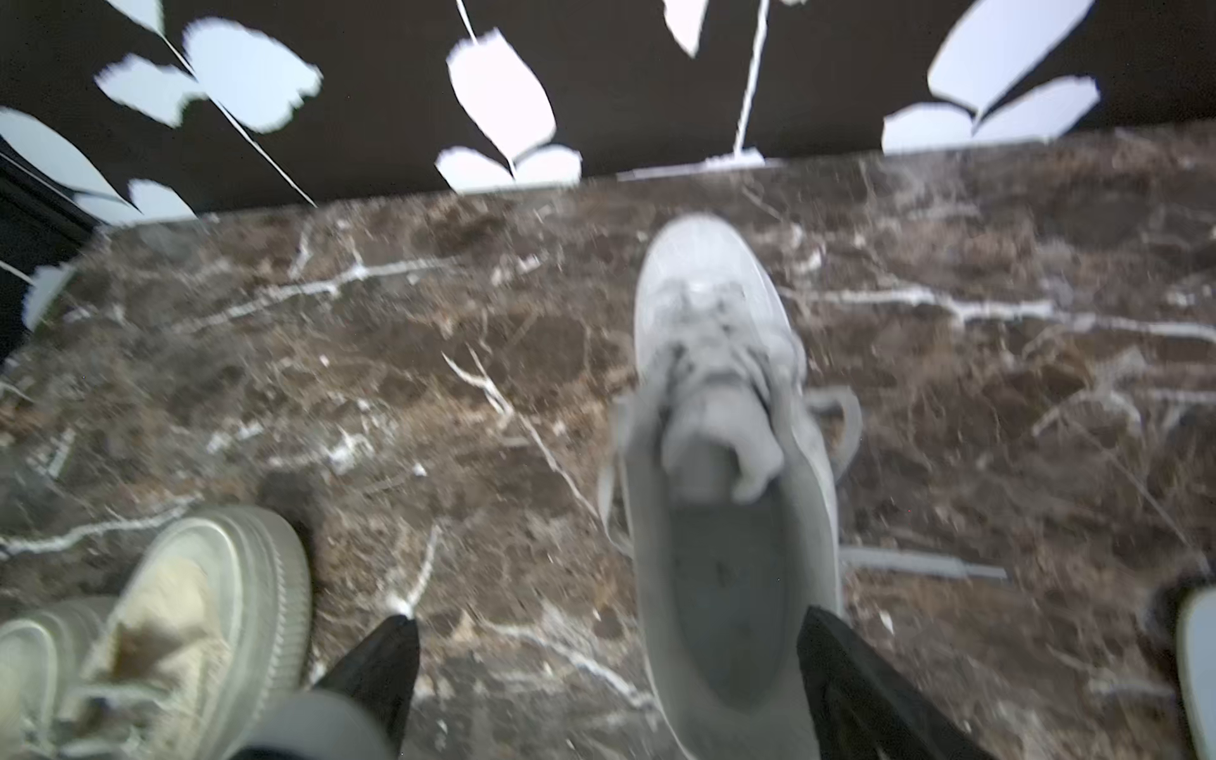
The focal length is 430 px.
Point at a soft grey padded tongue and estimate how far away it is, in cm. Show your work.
Location: (715, 423)
Endpoints: (661, 463), (771, 429)
Apparent span = √((771 - 661)² + (463 - 429)²) = 115 px
True span ≈ 4.1 cm
Distance from the camera = focal length × true span / apparent span = 430 × 4.1 / 115 = 15.3 cm
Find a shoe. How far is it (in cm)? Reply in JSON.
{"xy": [196, 655], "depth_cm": 21.9}
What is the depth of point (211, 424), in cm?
34.0
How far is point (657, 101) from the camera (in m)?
0.34
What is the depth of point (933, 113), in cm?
33.1
